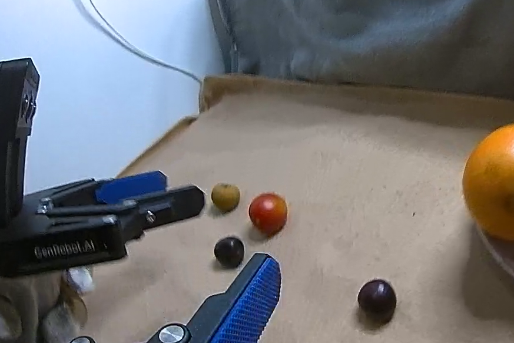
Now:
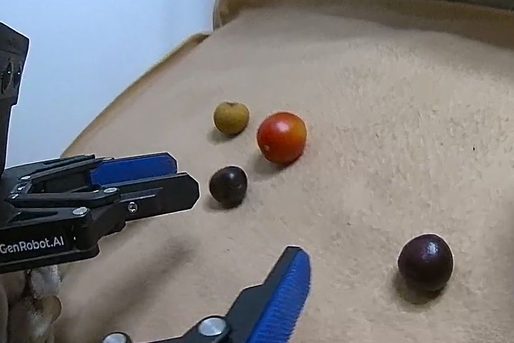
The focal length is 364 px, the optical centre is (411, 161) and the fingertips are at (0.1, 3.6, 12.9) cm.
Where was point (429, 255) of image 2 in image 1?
[378, 293]
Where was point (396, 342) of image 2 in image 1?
out of view
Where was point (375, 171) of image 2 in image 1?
[340, 235]
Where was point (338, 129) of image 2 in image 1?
[311, 204]
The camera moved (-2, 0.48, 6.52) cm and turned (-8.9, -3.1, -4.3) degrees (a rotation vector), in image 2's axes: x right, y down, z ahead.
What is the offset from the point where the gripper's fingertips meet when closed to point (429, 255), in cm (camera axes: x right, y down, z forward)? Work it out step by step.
Match in image 1: (378, 293)
Lens distortion: too large to triangulate
Depth ≈ 14.5 cm
Right of the camera = (x - centre x) * depth / focal length = (429 - 411) * 14.5 / 364 = 0.7 cm
Down from the camera = (y - centre y) * depth / focal length = (255 - 161) * 14.5 / 364 = 3.7 cm
From the fingertips = (right, down, depth) - fingertips = (0.7, 3.7, 14.5) - (0.1, 3.6, 12.9) = (0.6, 0.1, 1.6) cm
Between the fingers? maybe
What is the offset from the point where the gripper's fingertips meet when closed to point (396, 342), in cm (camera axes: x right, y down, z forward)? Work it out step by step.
Match in image 1: out of view, so can't triangulate
Depth ≈ 13.7 cm
Right of the camera ≈ -0.6 cm
Down from the camera ≈ 7.5 cm
From the fingertips = (right, down, depth) - fingertips = (-0.6, 7.5, 13.7) - (0.1, 3.6, 12.9) = (-0.7, 3.9, 0.8) cm
Between the fingers? no
